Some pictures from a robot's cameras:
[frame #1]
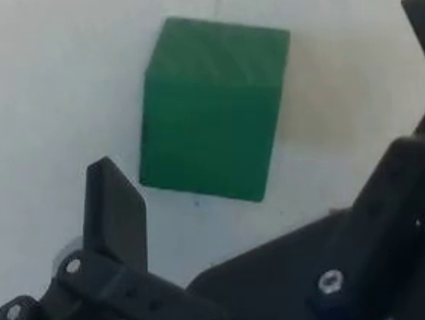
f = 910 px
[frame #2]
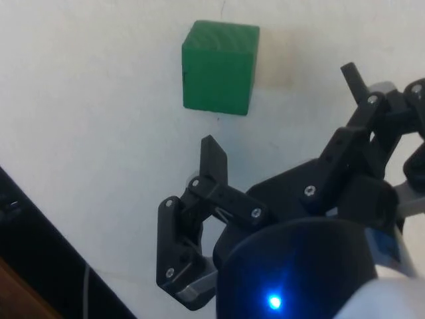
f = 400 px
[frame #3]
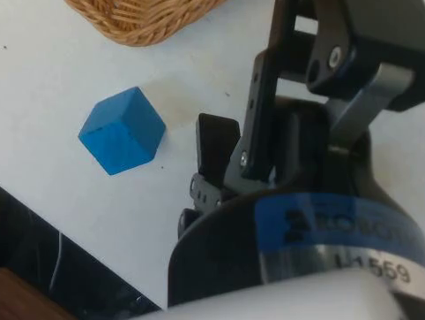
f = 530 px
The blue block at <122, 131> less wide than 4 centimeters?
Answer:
No
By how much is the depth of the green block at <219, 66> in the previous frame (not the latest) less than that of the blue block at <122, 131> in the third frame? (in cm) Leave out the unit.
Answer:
16.7
